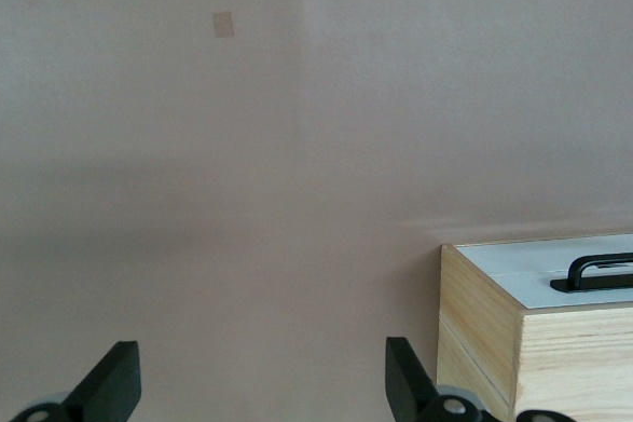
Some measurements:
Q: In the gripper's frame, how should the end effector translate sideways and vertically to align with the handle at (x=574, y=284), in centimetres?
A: It's 32.1 cm to the right and 6.8 cm down in the gripper's frame.
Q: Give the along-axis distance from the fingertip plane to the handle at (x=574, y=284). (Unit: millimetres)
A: About 287 mm along the axis.
